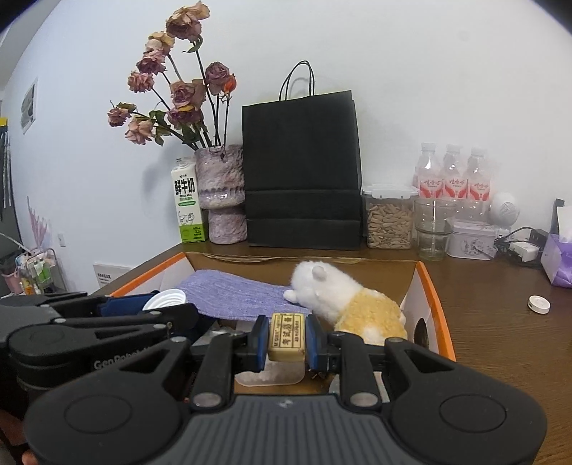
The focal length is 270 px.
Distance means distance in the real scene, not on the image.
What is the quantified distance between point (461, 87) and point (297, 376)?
672 millimetres

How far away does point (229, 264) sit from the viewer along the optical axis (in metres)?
0.367

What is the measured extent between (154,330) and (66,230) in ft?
5.075

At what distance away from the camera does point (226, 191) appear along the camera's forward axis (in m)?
0.610

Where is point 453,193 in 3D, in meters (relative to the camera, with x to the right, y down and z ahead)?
(0.365, -0.095, 0.498)

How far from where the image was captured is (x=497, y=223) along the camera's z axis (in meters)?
0.469

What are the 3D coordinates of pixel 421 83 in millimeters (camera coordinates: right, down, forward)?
(310, -356, 494)

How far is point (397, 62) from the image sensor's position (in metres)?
0.497

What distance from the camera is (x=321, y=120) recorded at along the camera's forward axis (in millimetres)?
501

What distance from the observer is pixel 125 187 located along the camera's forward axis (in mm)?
874

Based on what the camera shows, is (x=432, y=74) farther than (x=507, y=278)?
Yes

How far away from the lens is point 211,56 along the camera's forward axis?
63.2 centimetres

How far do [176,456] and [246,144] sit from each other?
0.592 meters

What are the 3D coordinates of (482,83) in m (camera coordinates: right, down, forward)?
(0.464, -0.374, 0.433)

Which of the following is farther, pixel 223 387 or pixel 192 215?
pixel 192 215

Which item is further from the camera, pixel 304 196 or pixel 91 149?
pixel 91 149

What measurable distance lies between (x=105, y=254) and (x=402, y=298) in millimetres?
1234

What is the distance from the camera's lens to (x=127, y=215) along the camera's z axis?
2.982 feet

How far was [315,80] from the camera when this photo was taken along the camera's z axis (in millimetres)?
575

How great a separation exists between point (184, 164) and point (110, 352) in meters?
0.648

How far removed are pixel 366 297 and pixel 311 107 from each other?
0.420 m

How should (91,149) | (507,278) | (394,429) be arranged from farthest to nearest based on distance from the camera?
(91,149)
(507,278)
(394,429)

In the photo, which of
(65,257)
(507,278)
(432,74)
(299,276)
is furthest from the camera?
(65,257)
